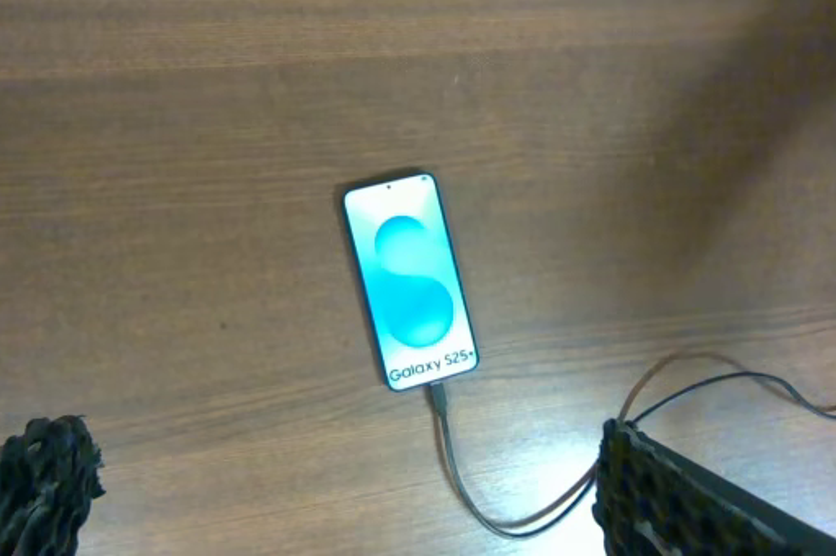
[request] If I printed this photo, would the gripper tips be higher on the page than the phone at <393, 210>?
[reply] no
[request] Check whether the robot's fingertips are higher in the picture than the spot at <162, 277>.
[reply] no
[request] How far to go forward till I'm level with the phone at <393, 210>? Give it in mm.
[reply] 311
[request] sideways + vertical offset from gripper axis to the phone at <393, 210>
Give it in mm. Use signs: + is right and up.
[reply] 28, -70
